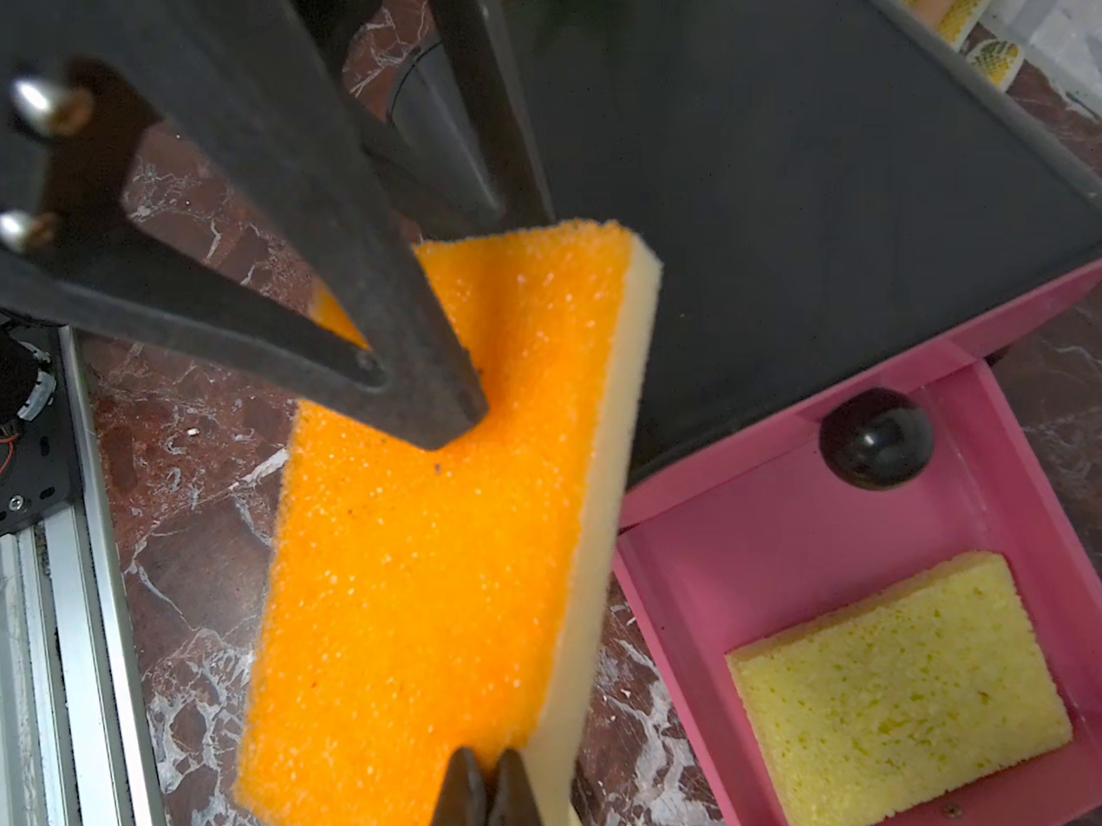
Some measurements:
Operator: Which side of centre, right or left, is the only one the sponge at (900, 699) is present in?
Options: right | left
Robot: right
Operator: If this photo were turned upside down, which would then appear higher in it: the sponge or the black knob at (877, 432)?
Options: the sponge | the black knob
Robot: the sponge
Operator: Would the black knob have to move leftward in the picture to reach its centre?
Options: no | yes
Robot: yes
